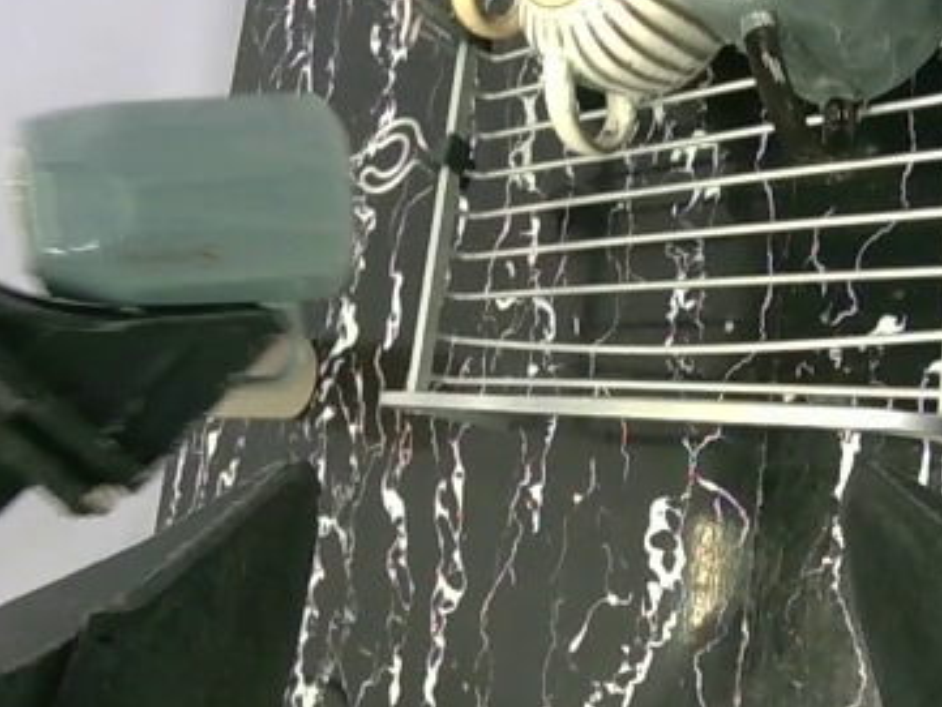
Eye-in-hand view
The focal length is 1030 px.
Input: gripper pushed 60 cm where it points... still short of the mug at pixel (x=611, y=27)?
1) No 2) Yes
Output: 1
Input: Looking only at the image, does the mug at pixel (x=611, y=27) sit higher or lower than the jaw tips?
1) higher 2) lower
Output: 1
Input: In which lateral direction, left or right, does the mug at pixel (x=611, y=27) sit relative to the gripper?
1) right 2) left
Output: 1
